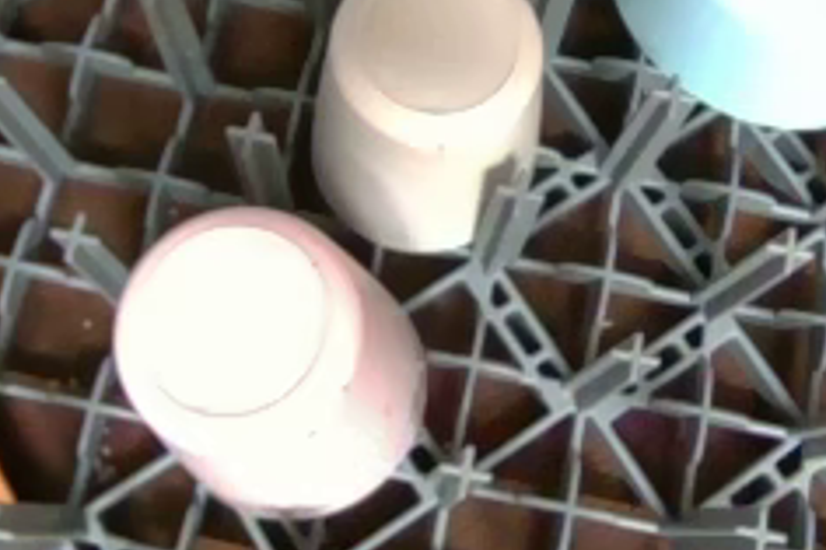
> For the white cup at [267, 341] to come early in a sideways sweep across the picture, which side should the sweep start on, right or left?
Left.
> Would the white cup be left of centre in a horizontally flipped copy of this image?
No.
